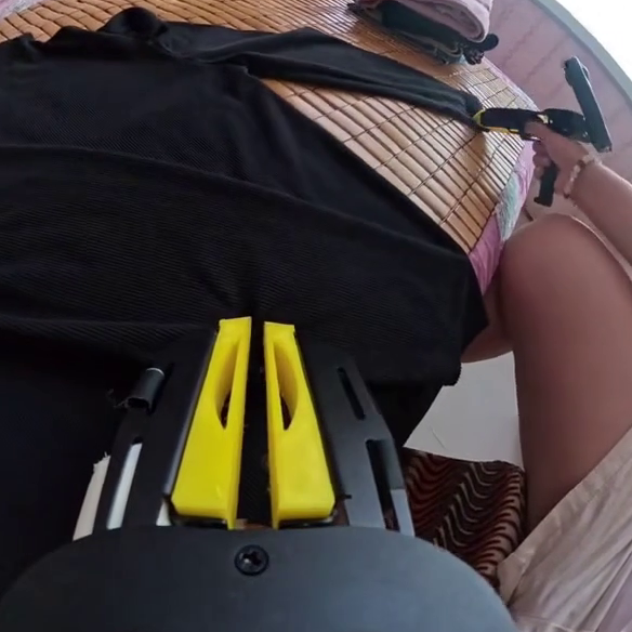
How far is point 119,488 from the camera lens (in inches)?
2.12

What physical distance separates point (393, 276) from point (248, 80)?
26.5 cm

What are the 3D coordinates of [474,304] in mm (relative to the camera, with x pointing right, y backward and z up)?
(172, -310, 12)

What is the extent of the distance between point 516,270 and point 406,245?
0.745 ft

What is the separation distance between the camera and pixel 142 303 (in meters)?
0.175

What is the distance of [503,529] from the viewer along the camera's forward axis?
0.257 meters

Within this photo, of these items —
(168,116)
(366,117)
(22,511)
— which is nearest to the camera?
(22,511)

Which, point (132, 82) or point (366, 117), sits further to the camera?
point (366, 117)

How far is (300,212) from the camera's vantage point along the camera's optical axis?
9.49 inches

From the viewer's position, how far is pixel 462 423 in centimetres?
100.4

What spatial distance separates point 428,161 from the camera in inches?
13.81

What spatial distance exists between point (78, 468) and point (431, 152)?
486 mm

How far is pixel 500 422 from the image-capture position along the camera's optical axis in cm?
108.5

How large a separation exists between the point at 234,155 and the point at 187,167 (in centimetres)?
4.5

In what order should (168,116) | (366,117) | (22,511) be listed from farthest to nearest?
(366,117), (168,116), (22,511)

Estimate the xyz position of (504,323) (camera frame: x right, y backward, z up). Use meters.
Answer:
(0.276, -0.405, -0.009)

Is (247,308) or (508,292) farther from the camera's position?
(508,292)

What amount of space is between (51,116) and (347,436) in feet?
1.211

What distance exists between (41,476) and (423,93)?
64.9 centimetres

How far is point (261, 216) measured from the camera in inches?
8.92

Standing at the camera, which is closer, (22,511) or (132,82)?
(22,511)

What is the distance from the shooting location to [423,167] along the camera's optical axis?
1.127 feet

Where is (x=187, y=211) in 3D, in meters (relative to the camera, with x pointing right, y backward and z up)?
(-0.094, -0.206, 0.079)
